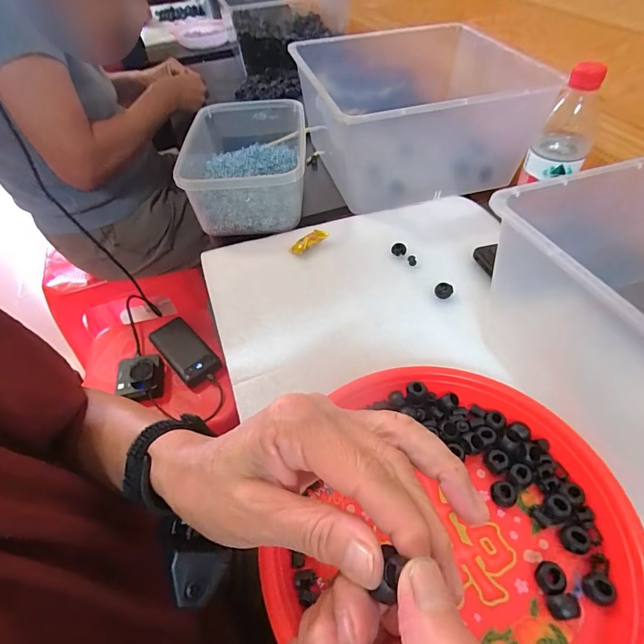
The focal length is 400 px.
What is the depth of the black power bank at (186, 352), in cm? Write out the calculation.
Opposite edges: (163, 324), (208, 378)
True span ~ 13.1 cm
Apparent span = sqrt((208 - 163)**2 + (378 - 324)**2) = 70 px
Distance from the camera = focal length * true span / apparent span = 400 * 13.1 / 70 = 74.9 cm
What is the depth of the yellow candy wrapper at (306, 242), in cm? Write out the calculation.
Opposite edges: (291, 253), (325, 231)
True span ~ 5.2 cm
Apparent span = sqrt((325 - 291)**2 + (253 - 231)**2) = 40 px
Distance from the camera = focal length * true span / apparent span = 400 * 5.2 / 40 = 52.0 cm
